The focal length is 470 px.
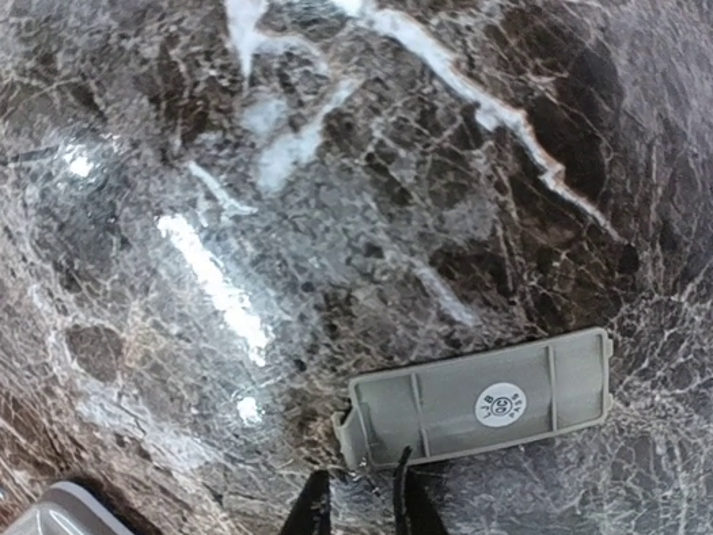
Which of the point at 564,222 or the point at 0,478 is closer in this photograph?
the point at 564,222

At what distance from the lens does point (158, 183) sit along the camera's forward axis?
0.089 m

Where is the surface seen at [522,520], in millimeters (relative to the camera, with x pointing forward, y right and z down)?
(103, 43, 66)

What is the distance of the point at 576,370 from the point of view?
0.297 feet

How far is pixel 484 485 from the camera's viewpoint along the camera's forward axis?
10.1 centimetres

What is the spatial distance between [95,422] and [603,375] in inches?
4.90

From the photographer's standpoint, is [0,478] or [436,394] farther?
[0,478]

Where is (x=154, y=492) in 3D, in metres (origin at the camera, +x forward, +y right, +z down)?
(0.108, -0.055, 0.061)

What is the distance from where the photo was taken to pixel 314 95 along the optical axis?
0.273 ft

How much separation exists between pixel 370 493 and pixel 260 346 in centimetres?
4.5

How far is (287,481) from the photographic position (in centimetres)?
10.4

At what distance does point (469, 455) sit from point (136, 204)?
9.1cm

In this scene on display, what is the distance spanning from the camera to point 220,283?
3.65 inches

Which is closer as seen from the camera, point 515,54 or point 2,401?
point 515,54

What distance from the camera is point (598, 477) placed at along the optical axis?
99mm

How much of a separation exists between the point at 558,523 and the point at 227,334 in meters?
0.098

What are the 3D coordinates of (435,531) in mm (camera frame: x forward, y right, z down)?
(69, 13, 44)

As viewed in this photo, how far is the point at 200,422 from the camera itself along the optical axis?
0.101 m

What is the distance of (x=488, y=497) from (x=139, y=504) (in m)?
0.094

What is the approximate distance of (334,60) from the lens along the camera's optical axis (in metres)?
0.081

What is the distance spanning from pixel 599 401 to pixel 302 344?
6.8cm
